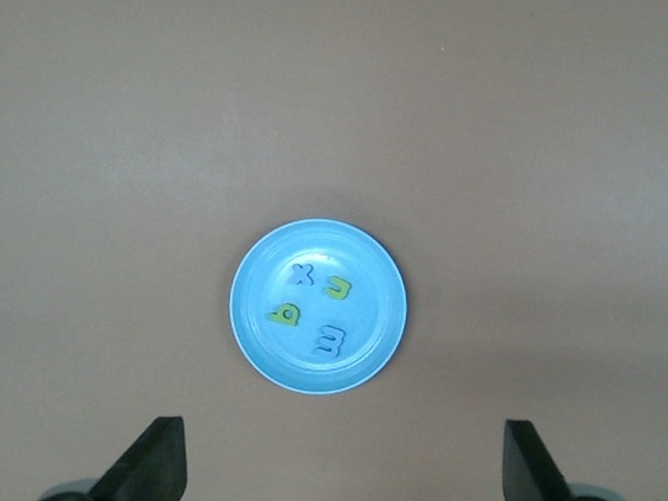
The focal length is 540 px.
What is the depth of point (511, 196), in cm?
63.3
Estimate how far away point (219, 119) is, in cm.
62.5
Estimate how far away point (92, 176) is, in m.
0.62
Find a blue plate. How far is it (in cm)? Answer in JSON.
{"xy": [320, 302], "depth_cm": 62.9}
